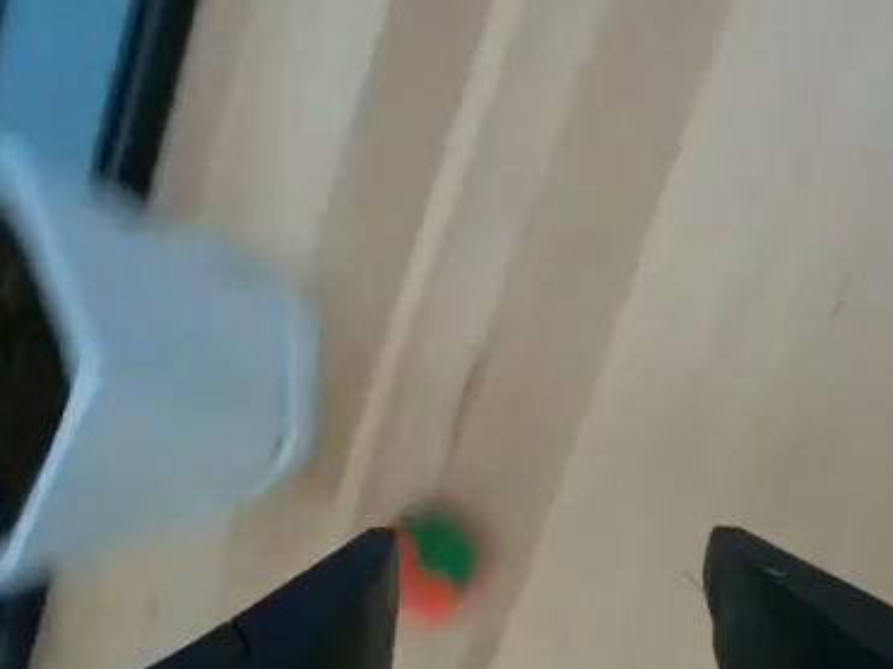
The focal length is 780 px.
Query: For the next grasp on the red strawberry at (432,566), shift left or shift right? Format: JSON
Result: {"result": "left"}
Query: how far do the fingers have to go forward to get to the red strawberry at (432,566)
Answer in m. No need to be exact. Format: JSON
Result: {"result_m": 0.16}
